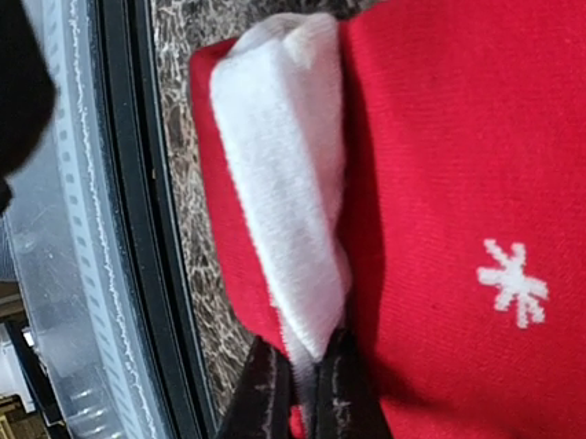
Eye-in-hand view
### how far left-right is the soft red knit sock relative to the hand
right by 28 mm

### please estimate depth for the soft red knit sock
49 mm

